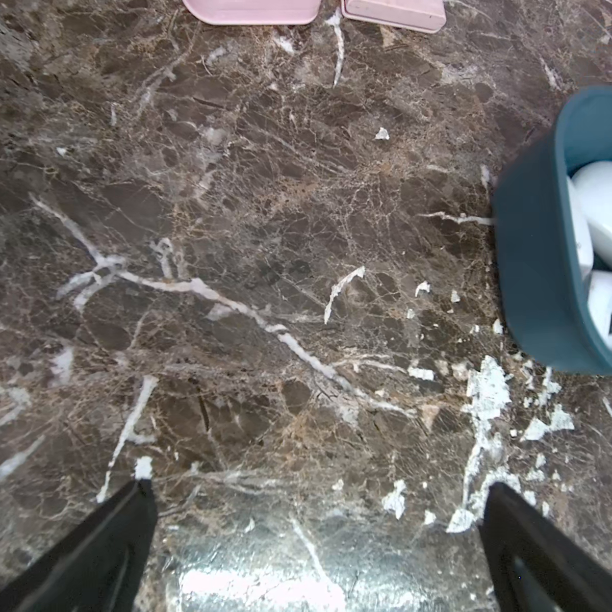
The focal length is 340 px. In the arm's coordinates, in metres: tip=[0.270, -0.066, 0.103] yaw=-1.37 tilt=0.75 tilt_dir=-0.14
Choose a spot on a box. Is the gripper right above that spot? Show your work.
Box: pixel (532, 265)
Going straight down, the gripper lands at: (265, 447)
Offset right in the picture ≈ 0.151 m
Offset up in the picture ≈ 0.096 m
Picture right, in the arm's axes = (cos(yaw), sin(yaw)) = (cos(-1.37), sin(-1.37)) = (0.199, -0.980)
Picture up, in the arm's axes = (-sin(yaw), cos(yaw)) = (0.980, 0.199)
Move = offset right × picture right + offset up × picture up = 0.151 × (0.199, -0.980) + 0.096 × (0.980, 0.199) = (0.124, -0.129) m
Goal = tip + move = (0.270, -0.066) + (0.124, -0.129) = (0.394, -0.195) m
Distance to move = √(0.124² + (-0.129)²) = 0.179 m
Lined up (within 0.02 m)? 0.179 ≥ 0.02, so no
